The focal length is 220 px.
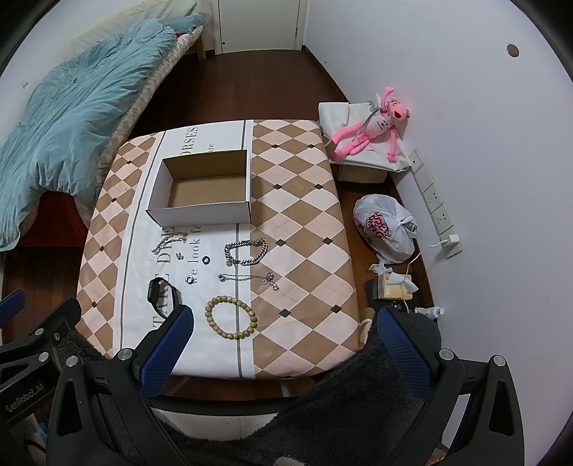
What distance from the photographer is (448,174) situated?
1.877 feet

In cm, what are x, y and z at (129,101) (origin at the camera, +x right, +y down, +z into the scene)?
(-55.8, -51.3, 52.1)

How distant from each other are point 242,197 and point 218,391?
2.153ft

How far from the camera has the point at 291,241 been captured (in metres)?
0.385

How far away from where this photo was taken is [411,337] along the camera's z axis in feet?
0.256

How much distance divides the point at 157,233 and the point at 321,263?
31.3 centimetres

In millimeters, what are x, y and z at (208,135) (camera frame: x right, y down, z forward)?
(-188, -269, 480)

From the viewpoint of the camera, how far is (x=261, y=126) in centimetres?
50.0

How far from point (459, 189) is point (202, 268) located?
0.761 metres

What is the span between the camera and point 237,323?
0.326 m

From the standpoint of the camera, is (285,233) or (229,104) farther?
(229,104)

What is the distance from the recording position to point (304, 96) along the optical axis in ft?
4.280

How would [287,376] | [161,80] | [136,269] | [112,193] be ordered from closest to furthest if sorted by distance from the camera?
1. [287,376]
2. [136,269]
3. [112,193]
4. [161,80]

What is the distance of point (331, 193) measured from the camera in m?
0.429

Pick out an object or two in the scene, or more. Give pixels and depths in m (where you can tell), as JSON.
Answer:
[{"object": "heavy silver chain bracelet", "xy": [247, 251]}, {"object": "wooden bead bracelet", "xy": [231, 317]}, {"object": "tied plastic bag", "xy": [385, 228], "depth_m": 0.709}, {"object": "black watch", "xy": [161, 296], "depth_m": 0.331}, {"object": "checked table", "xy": [304, 222], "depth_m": 0.400}, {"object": "thin silver chain", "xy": [168, 240]}]

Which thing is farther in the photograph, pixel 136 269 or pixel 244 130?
pixel 244 130

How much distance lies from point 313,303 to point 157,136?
0.569 meters

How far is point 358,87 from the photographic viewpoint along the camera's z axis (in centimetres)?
99.8
